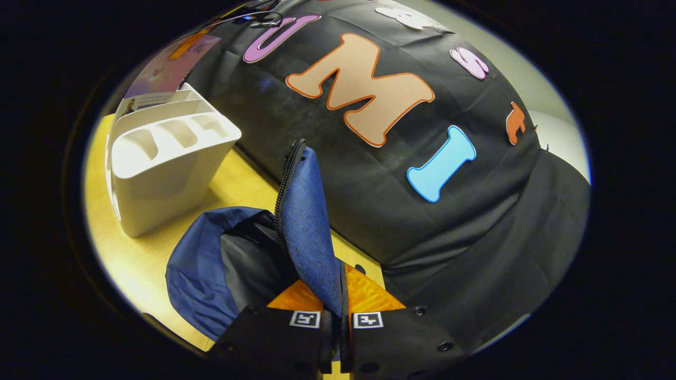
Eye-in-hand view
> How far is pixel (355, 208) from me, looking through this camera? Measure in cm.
58.6
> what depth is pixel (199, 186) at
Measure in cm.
24.6
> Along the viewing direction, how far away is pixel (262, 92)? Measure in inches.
17.3
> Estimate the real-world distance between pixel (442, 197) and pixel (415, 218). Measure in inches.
5.4
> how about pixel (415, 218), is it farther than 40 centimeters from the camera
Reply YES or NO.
YES
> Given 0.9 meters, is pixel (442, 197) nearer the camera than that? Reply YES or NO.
YES
